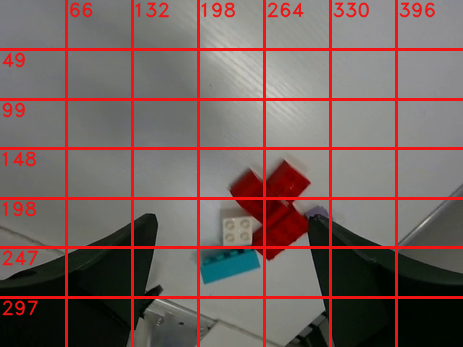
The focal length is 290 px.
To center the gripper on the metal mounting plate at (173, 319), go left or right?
Left.
